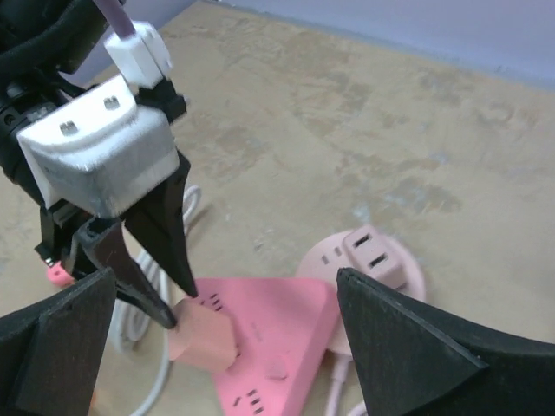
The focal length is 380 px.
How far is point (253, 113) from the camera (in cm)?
49.7
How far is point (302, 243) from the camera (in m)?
0.369
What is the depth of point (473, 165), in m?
0.368
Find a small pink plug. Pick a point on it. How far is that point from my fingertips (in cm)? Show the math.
Where the fingertips would meet: pixel (226, 279), depth ≈ 14.8 cm
Small pink plug: pixel (202, 347), depth ≈ 25.6 cm
Forward = object depth - fingertip depth = 25.6 - 14.8 = 10.8 cm
Right of the fingertips ≈ -1.8 cm
Down from the fingertips ≈ 6.5 cm
Straight-line distance = sqrt(forward^2 + right^2 + down^2) = sqrt(10.8^2 + (-1.8)^2 + 6.5^2) = 12.7 cm
